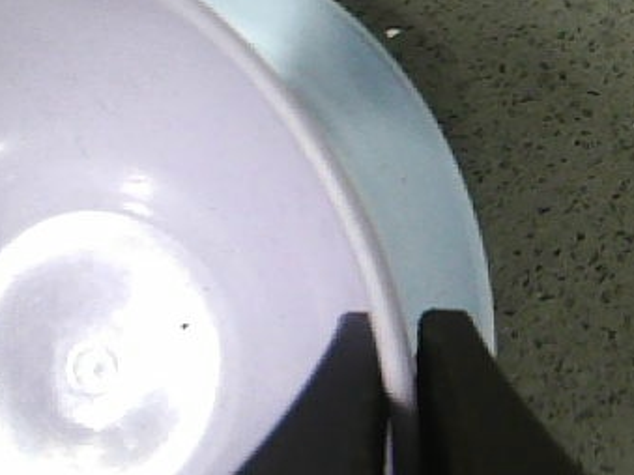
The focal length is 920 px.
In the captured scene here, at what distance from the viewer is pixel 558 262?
0.774 feet

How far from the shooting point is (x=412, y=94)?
0.221 meters

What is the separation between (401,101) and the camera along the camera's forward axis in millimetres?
223

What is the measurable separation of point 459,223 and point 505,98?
5.3 centimetres

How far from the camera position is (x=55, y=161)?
0.168 m

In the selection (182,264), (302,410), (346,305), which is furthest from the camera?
(182,264)

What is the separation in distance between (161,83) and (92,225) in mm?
36

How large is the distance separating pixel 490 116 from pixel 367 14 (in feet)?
0.155

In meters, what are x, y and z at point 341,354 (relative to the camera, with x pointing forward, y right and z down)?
(0.105, 0.003, 0.013)

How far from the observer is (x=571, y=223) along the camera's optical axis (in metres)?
0.238

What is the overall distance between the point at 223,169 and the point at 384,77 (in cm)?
8.2

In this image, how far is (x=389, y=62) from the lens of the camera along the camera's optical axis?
22.4 centimetres

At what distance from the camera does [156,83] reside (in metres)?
0.149

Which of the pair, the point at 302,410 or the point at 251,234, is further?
the point at 251,234

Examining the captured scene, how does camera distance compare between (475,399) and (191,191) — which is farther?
(191,191)

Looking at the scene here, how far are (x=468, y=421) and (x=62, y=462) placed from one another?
0.104 m

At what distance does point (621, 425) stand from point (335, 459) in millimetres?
159

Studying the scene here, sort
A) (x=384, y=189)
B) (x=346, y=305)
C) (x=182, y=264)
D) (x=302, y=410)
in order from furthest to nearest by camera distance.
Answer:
(x=384, y=189), (x=182, y=264), (x=346, y=305), (x=302, y=410)

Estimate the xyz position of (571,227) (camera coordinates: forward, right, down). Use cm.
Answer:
(23.7, 6.6, -0.2)

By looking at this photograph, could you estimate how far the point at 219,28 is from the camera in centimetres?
12.0

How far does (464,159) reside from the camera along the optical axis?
246 mm

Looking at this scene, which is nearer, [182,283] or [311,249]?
[311,249]

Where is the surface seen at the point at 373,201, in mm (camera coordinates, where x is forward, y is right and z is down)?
(228, 14, -9)
